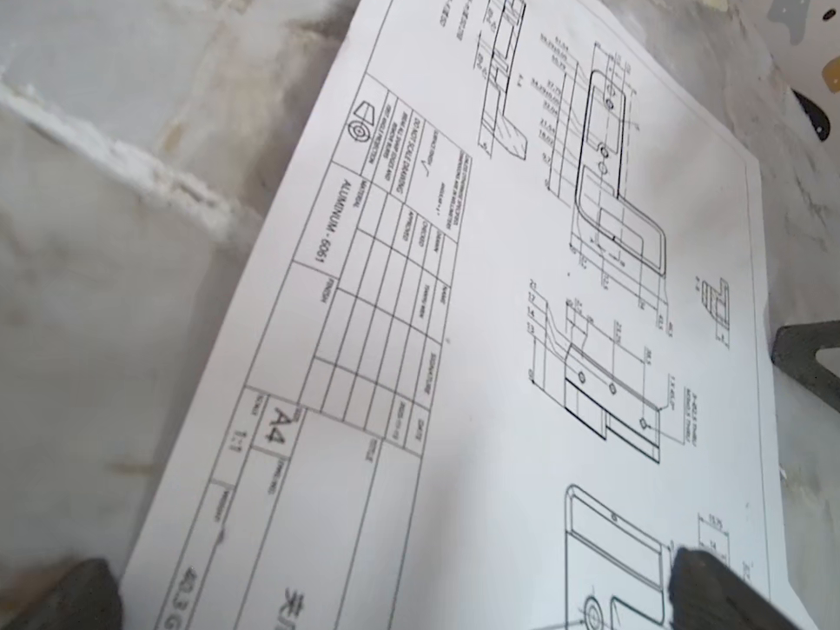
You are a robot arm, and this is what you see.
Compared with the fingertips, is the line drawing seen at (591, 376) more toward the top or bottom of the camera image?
Top.
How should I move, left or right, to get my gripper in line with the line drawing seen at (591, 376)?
Right.
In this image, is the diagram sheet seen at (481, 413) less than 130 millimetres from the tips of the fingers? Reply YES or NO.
YES.
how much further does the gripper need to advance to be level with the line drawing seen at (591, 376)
80 millimetres.
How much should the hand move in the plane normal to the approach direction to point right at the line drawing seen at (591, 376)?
62 millimetres right / 20 millimetres down.
